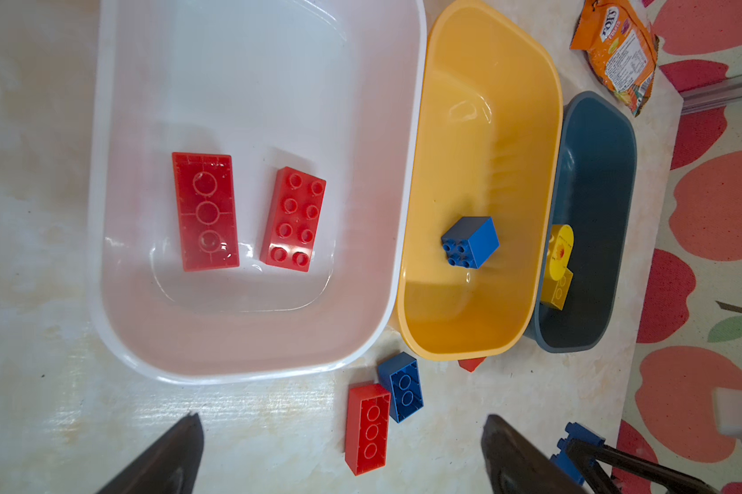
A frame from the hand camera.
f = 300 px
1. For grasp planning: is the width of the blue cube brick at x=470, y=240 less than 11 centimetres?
Yep.
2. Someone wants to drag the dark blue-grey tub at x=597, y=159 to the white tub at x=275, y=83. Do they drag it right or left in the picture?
Left.
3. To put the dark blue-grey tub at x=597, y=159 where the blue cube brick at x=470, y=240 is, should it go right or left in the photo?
Left.
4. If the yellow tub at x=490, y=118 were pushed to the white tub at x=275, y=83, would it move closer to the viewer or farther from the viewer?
Closer.
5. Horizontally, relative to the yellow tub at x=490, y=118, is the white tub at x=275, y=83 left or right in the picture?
Left.
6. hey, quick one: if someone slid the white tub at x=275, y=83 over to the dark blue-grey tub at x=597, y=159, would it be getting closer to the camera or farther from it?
Farther.
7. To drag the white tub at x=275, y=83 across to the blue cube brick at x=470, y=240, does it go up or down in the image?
Down.
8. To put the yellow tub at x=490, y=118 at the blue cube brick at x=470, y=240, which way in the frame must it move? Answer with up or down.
Down.
